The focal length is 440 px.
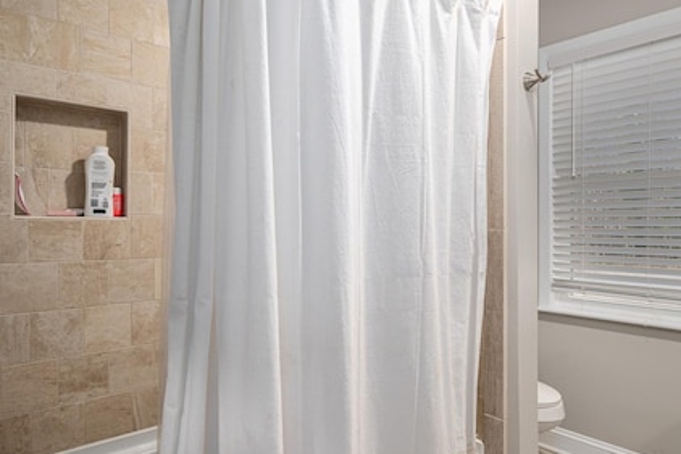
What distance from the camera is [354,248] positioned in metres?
1.01

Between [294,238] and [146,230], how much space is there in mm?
1021

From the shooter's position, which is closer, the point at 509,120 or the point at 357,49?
the point at 357,49

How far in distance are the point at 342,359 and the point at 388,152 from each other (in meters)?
0.51

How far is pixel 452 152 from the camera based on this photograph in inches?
50.8

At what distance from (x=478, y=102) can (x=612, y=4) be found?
1.73 metres

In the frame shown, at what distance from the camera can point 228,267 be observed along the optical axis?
819 millimetres

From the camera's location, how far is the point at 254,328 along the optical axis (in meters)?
0.80

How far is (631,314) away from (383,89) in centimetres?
208

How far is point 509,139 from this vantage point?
58.9 inches

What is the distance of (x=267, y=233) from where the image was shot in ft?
2.65

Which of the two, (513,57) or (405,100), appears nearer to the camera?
(405,100)

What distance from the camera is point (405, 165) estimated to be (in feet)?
3.74

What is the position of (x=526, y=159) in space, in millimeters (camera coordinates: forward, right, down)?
(1523, 624, -229)

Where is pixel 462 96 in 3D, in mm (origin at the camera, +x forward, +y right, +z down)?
(1331, 358, -388)

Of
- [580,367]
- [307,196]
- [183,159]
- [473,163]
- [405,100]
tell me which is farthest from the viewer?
[580,367]

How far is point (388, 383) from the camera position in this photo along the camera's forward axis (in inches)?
44.3

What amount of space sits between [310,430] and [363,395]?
7.6 inches

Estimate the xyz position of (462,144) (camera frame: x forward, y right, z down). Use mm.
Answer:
(1323, 355, -243)

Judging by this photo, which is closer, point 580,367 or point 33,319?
point 33,319

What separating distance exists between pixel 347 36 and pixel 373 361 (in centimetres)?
77

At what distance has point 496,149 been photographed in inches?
59.3

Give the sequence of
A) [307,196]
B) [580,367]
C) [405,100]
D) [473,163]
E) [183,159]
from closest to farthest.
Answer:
1. [183,159]
2. [307,196]
3. [405,100]
4. [473,163]
5. [580,367]
